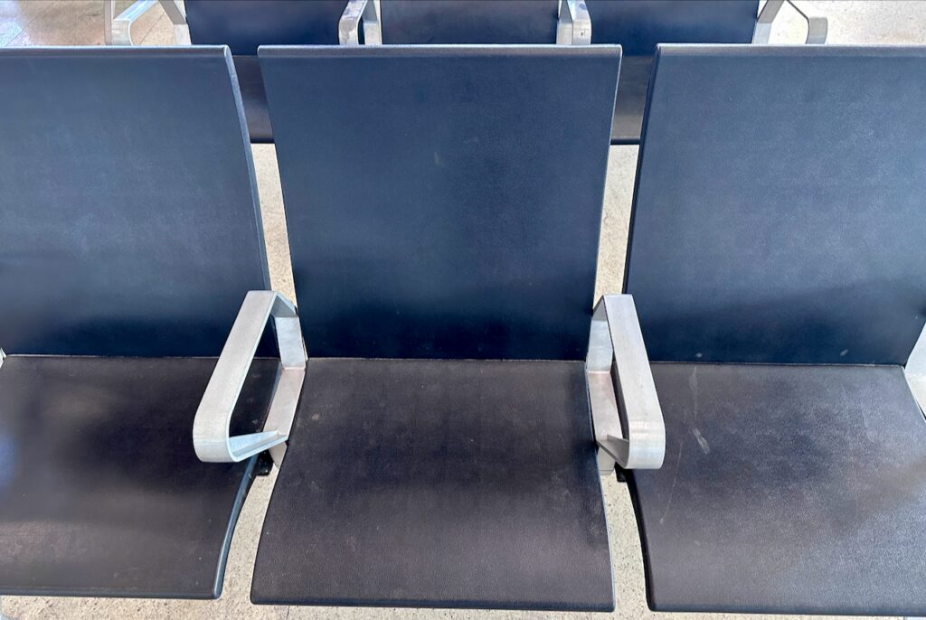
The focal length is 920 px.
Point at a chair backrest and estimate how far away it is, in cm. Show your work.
Location: (442, 195)
Edges: (278, 145), (595, 242)
Size in the image = sqrt((595 - 278)^2 + (242 - 145)^2) = 332 px
Real size ≈ 49.1 cm
Distance from the camera = focal length * real size / size in the image = 920 * 49.1 / 332 = 136.1 cm
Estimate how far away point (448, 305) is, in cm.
146.1
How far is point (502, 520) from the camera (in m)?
1.277
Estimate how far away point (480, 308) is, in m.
1.462
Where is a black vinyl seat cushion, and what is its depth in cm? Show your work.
Location: (439, 489)
Edges: (270, 500), (599, 483)
Size in the image = sqrt((599 - 270)^2 + (500 - 483)^2) = 329 px
Real size ≈ 46.9 cm
Distance from the camera = focal length * real size / size in the image = 920 * 46.9 / 329 = 131.1 cm
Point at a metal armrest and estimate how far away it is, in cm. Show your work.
Location: (622, 389)
Edges: (609, 295), (633, 467)
Size in the image = sqrt((633 - 609)^2 + (467 - 295)^2) = 174 px
Real size ≈ 24.9 cm
Distance from the camera = focal length * real size / size in the image = 920 * 24.9 / 174 = 131.7 cm
